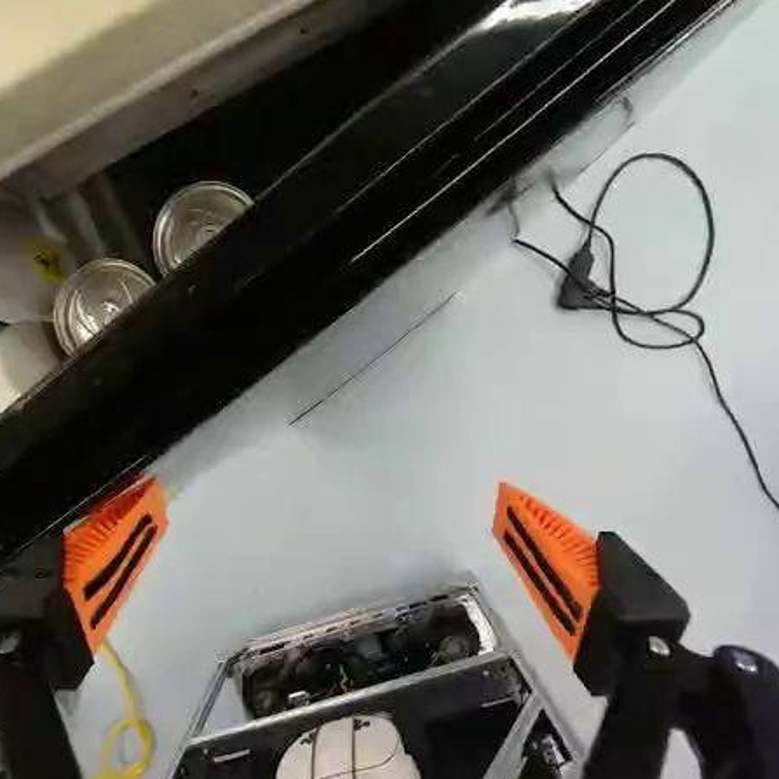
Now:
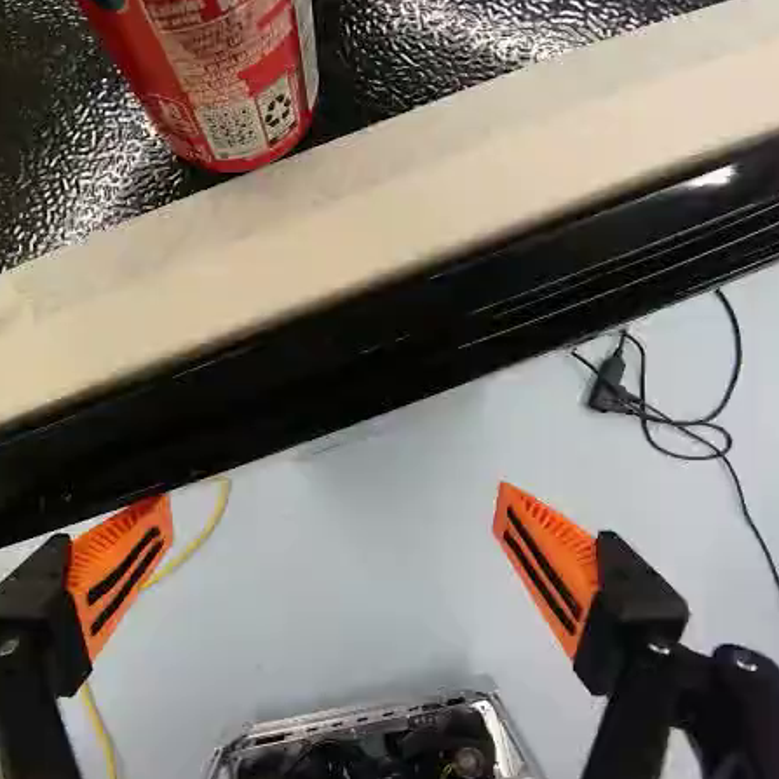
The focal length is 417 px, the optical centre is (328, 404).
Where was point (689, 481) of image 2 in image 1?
[661, 371]
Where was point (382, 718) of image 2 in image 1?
[372, 620]
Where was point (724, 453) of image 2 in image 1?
[696, 339]
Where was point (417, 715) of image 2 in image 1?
[404, 613]
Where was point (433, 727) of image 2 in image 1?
[419, 622]
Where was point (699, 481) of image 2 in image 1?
[672, 370]
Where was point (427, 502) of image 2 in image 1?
[402, 418]
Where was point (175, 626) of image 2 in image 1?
[170, 559]
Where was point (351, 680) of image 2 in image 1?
[342, 590]
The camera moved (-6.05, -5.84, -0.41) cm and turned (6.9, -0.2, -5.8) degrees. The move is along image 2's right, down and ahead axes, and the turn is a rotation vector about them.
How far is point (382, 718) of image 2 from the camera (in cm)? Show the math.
Match in image 1: (372, 620)
Lens distortion: small
Without the rotation = (372, 620) rotated by (-6.9, 0.2, 5.8) degrees = (350, 692)
Parallax in x = 350 - 382 = -32 px
Pixels from centre = 350 - 328 = 22 px
Depth = (focal length * move right - pixels from centre * move ahead) / parallax = (417 * (-6.05) - 22 * (-0.41)) / (-32) = (-2522.85 - (-9.02)) / (-32) = -2513.83 / (-32) = 78.6 cm
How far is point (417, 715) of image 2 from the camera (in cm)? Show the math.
Match in image 1: (404, 613)
Lens distortion: small
Without the rotation = (404, 613) rotated by (-6.9, 0.2, 5.8) degrees = (385, 688)
Parallax in x = 385 - 417 = -32 px
Pixels from centre = 385 - 328 = 57 px
Depth = (focal length * move right - pixels from centre * move ahead) / parallax = (417 * (-6.05) - 57 * (-0.41)) / (-32) = (-2522.85 - (-23.37)) / (-32) = -2499.48 / (-32) = 78.1 cm
